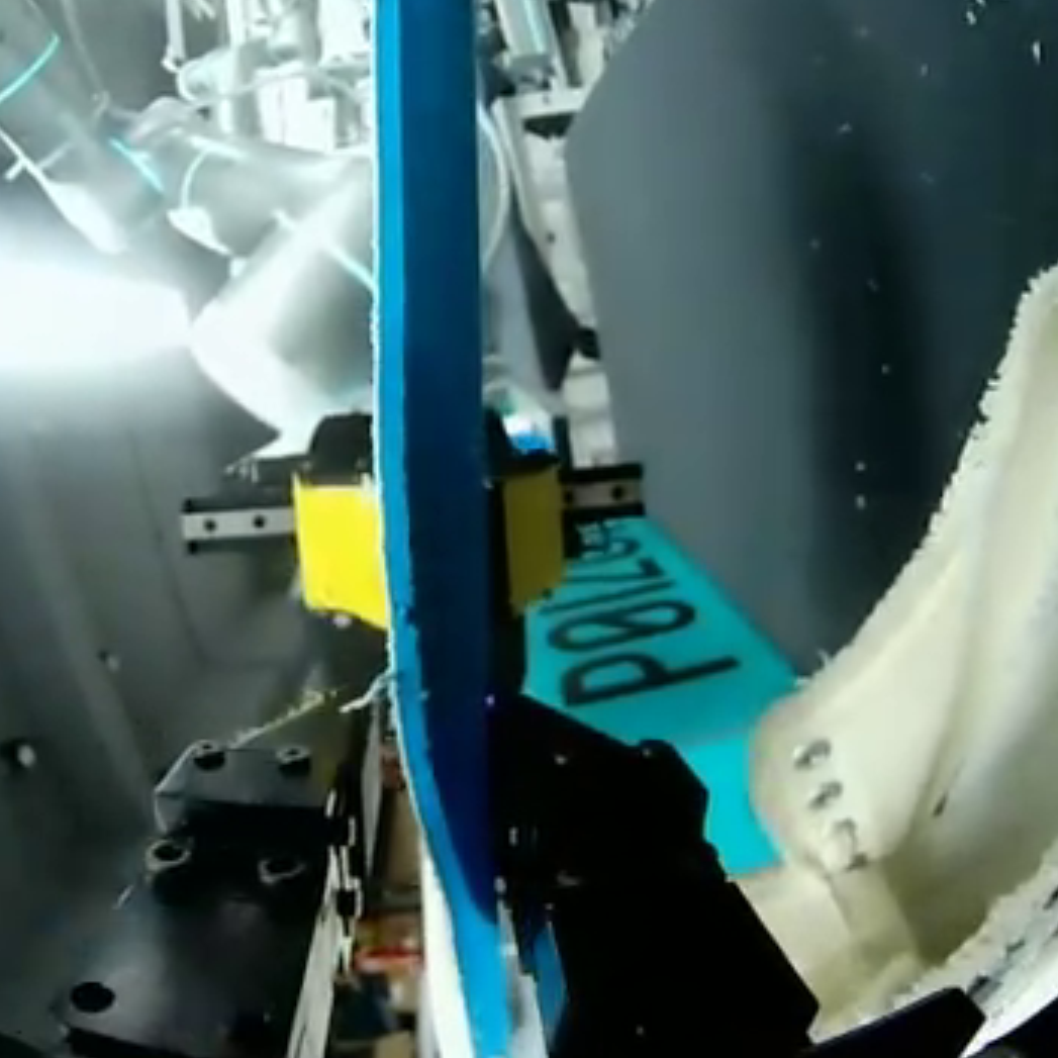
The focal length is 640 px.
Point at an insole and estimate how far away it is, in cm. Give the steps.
Pixel: (425, 328)
Edge pixels: (377, 480), (487, 477)
Size in the image = sqrt((487 - 377)**2 + (480 - 477)**2) = 110 px
True size ~ 1.2 cm
Depth = focal length * true size / size in the image = 640 * 1.2 / 110 = 7.0 cm
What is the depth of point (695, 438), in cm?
42.3
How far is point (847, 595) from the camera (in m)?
0.242
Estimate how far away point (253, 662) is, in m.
4.728
